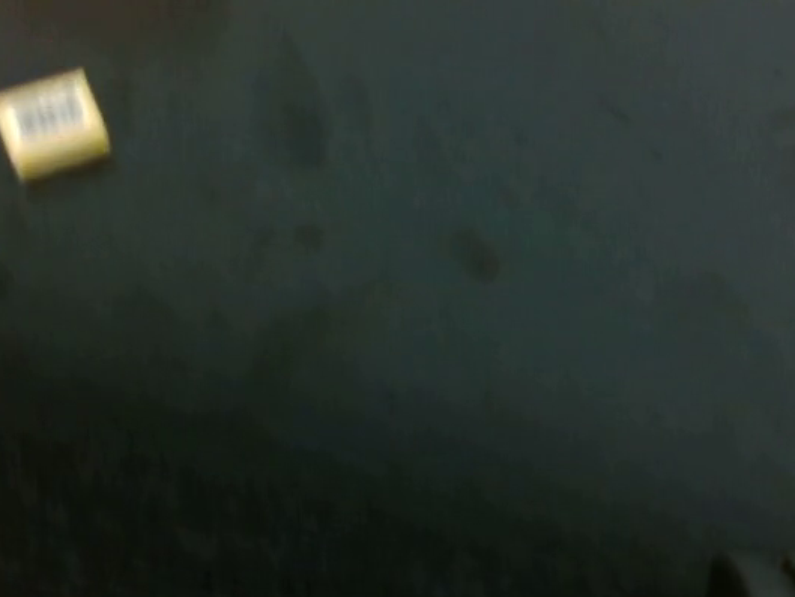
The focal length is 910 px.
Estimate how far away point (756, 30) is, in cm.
41.6
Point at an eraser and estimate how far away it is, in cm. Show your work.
Position in the image: (50, 122)
Endpoints: (3, 140), (97, 110)
Apparent size = √((97 − 3)² + (140 − 110)²) = 99 px
Real size ≈ 3.6 cm
Depth = focal length × real size / apparent size = 910 × 3.6 / 99 = 33.1 cm
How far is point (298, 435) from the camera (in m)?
0.320
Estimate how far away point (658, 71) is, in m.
0.400
